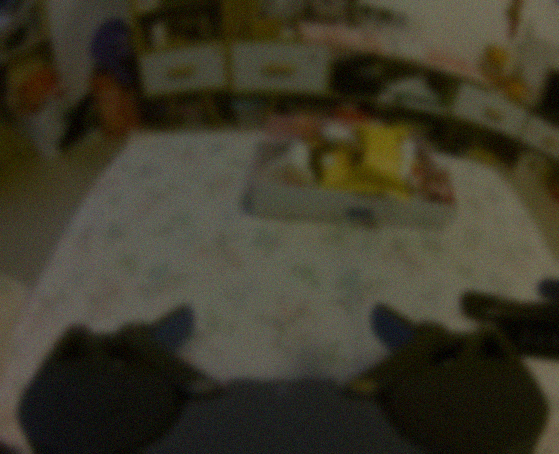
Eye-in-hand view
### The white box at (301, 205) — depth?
30.3 cm

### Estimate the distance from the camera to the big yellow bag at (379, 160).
26.8 cm

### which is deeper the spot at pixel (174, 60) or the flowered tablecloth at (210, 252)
The spot at pixel (174, 60)

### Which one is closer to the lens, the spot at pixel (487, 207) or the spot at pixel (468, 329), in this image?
The spot at pixel (468, 329)

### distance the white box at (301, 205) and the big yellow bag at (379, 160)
9.9 cm

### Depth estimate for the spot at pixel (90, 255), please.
27.9 cm

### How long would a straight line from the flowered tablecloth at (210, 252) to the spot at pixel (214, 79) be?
92.4 cm

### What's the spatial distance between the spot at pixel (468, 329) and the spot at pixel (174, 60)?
118.9 cm

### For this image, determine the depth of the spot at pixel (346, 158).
33.2 cm

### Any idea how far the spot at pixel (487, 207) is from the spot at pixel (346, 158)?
26.9 cm

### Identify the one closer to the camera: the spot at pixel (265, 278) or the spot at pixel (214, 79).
The spot at pixel (265, 278)

